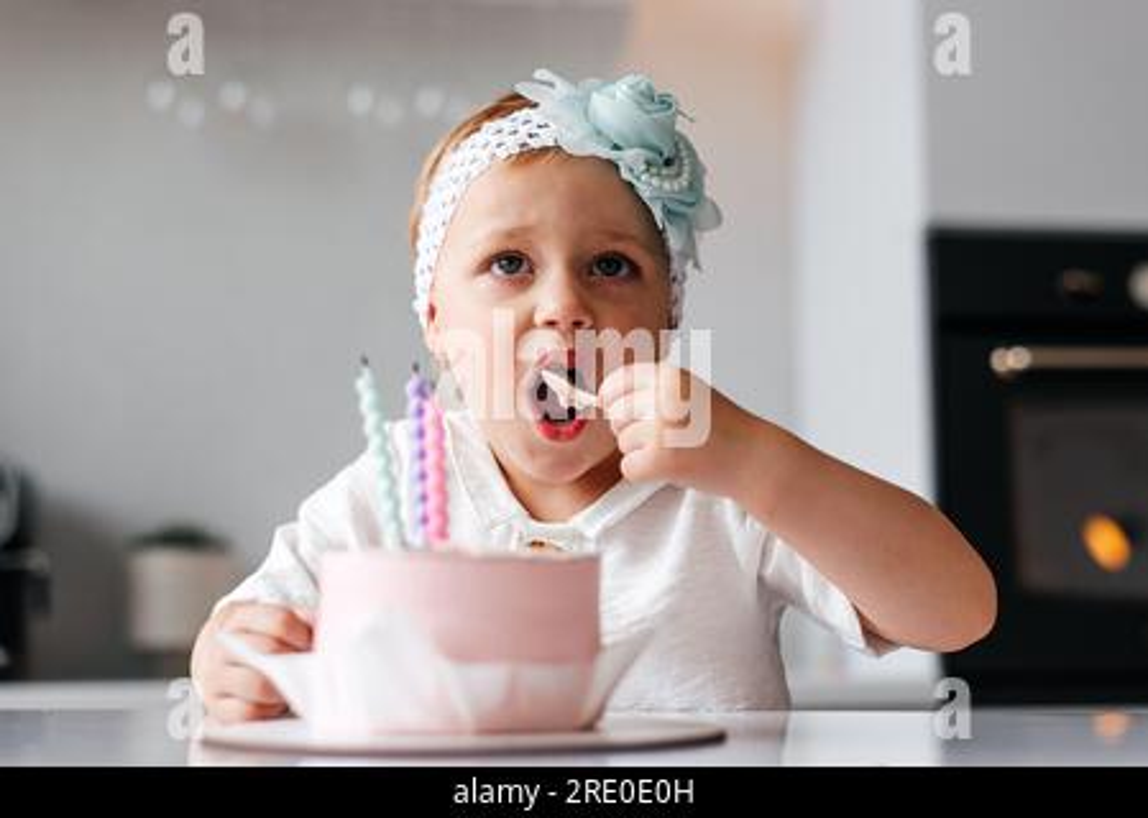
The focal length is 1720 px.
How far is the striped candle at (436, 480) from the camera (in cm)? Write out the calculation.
Endpoints: (433, 396), (438, 547)
Real size ≈ 5.7 cm
Apparent size = √((438 - 433)² + (547 - 396)²) = 151 px
Depth = focal length × real size / apparent size = 1720 × 5.7 / 151 = 64.9 cm
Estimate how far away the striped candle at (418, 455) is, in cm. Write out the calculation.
Endpoints: (417, 362), (417, 544)
Real size ≈ 6.9 cm
Apparent size = 544 - 362 = 182 px
Depth = focal length × real size / apparent size = 1720 × 6.9 / 182 = 65.2 cm
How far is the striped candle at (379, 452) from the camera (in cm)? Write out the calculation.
Endpoints: (364, 356), (397, 549)
Real size ≈ 7.5 cm
Apparent size = √((397 - 364)² + (549 - 356)²) = 196 px
Depth = focal length × real size / apparent size = 1720 × 7.5 / 196 = 65.8 cm
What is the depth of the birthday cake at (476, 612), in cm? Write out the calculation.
Endpoints: (321, 600), (600, 612)
Real size ≈ 9.7 cm
Apparent size = √((600 - 321)² + (612 - 600)²) = 279 px
Depth = focal length × real size / apparent size = 1720 × 9.7 / 279 = 59.8 cm
